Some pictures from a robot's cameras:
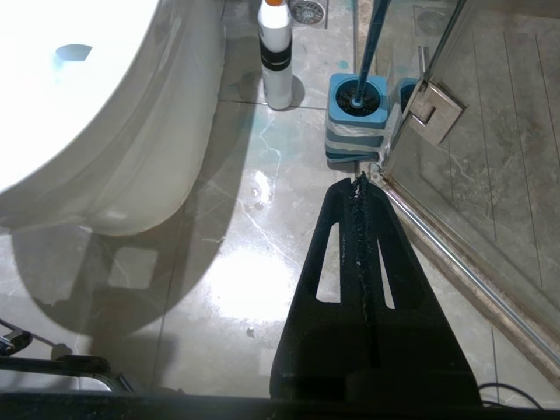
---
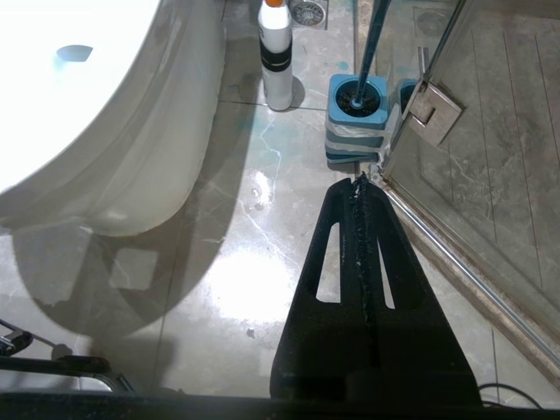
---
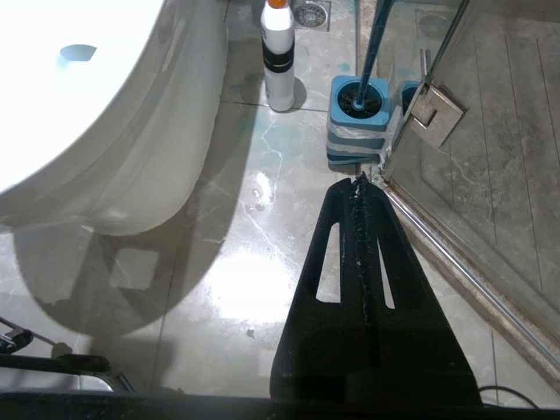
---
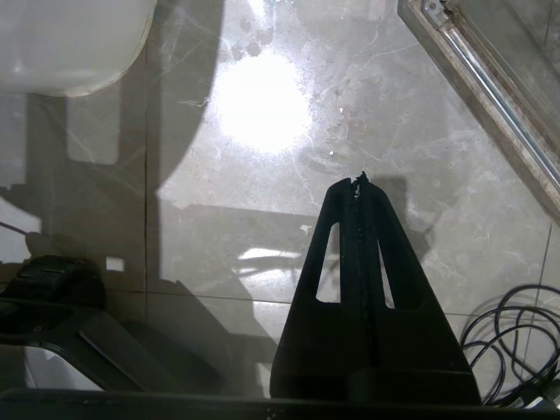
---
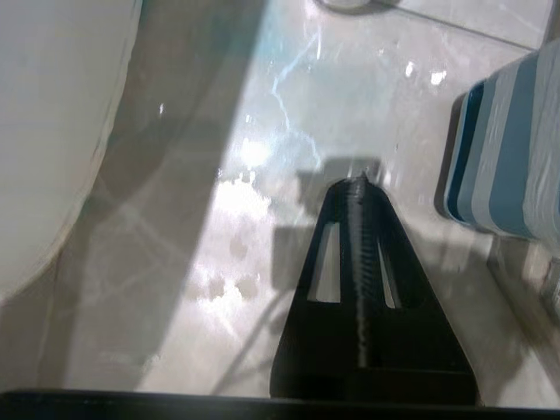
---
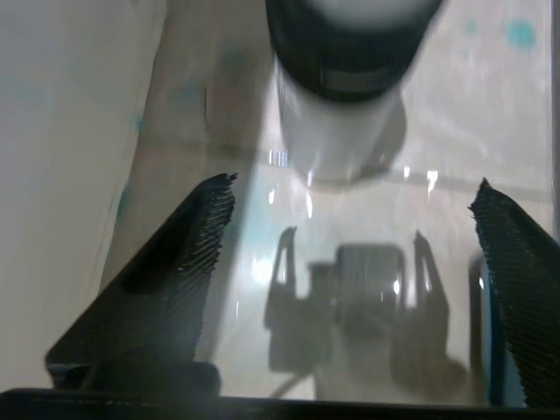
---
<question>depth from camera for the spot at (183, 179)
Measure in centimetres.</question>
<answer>25.8 cm, roughly.</answer>
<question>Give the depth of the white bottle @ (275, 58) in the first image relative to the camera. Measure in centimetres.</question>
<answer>Somewhere near 66.6 cm.</answer>
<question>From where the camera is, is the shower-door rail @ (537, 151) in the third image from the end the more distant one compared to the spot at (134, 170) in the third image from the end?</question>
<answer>No</answer>
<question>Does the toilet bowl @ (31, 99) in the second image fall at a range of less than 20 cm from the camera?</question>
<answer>No</answer>
